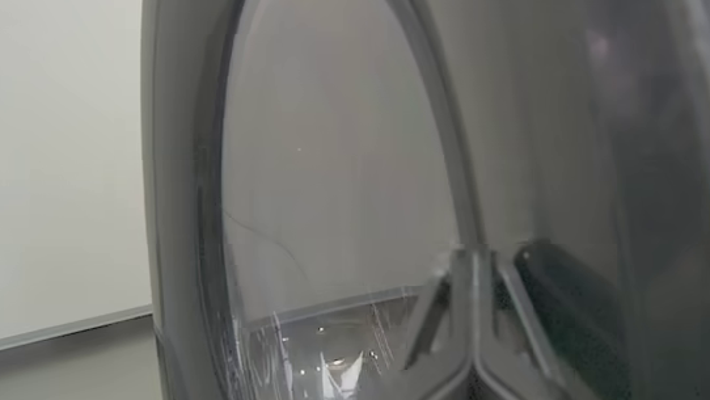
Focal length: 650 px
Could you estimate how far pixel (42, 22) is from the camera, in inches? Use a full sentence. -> Relative to the camera, pixel (42, 22) sits at a depth of 40.1 in.
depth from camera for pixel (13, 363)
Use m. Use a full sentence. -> The estimated depth of pixel (13, 363) from the camera is 1.153 m.
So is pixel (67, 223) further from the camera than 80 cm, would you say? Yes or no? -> Yes
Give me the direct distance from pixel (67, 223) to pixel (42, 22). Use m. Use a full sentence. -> The Euclidean distance from pixel (67, 223) to pixel (42, 22) measures 0.318 m.
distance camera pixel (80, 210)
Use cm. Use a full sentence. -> From where the picture was taken, pixel (80, 210) is about 113.2 cm away.
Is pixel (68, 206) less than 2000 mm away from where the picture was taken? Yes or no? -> Yes
